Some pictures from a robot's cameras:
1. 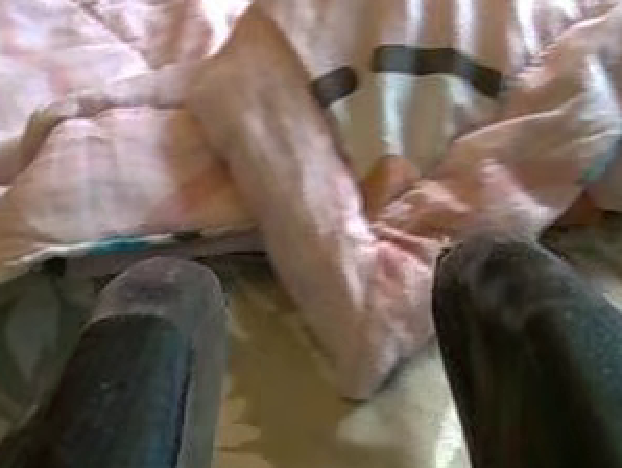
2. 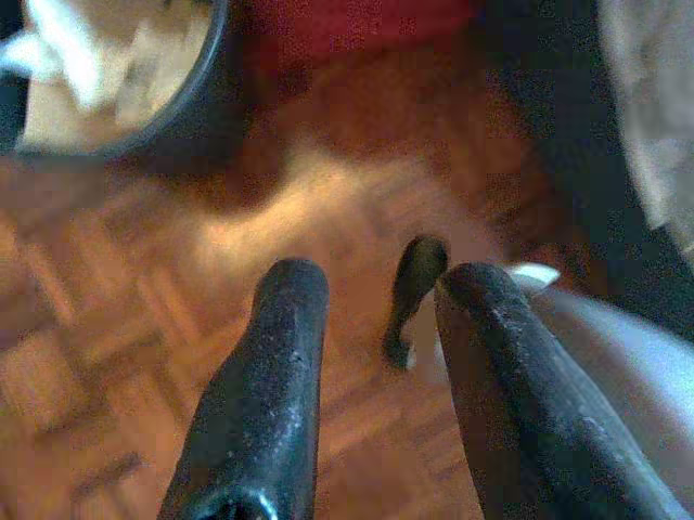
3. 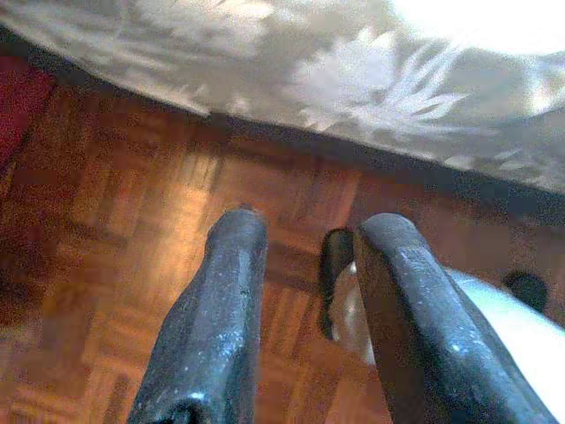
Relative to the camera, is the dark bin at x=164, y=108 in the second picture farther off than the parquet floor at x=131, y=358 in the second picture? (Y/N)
N

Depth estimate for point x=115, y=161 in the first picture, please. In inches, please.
Somewhere near 13.0 in.

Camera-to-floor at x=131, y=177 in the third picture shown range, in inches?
About 27.7 in from the camera.

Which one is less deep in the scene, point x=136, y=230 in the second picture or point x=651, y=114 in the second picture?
It's point x=651, y=114 in the second picture.

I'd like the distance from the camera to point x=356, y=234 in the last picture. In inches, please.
The depth is 4.2 in.

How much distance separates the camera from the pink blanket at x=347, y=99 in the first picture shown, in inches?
12.8 in or so.

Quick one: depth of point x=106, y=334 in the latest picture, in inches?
Point x=106, y=334 in the latest picture sits about 27.5 in away.

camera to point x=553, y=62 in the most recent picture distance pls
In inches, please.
Close to 9.6 in.

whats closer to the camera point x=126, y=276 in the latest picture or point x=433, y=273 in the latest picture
point x=433, y=273 in the latest picture

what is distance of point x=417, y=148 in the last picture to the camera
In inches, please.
Maybe 14.1 in.

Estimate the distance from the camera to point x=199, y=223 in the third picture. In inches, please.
It's roughly 27.1 in from the lens.

